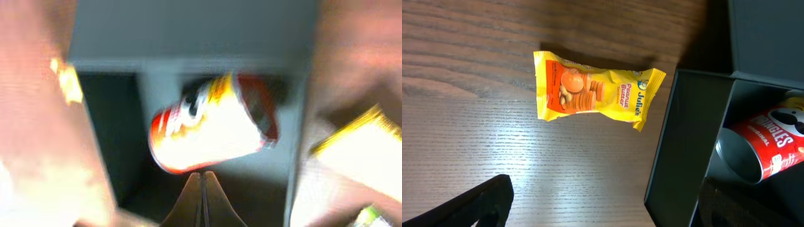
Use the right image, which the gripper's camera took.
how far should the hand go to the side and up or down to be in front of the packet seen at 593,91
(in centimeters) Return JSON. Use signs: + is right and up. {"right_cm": -0.9, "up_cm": 0.8}
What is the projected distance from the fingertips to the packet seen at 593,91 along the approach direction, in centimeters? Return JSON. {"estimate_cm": 10.5}
